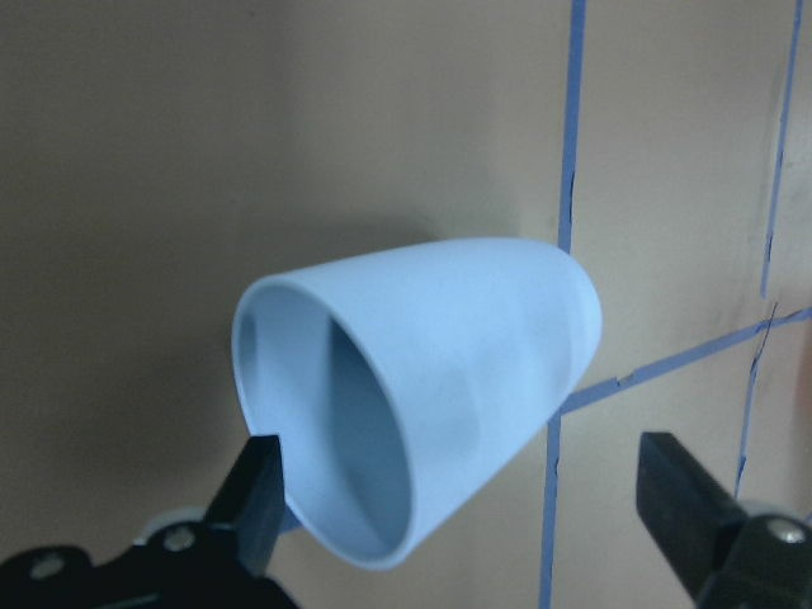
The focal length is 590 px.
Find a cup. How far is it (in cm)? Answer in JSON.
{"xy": [401, 368], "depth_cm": 12.6}
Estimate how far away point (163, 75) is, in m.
0.153
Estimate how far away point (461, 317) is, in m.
0.143
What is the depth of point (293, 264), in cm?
18.6
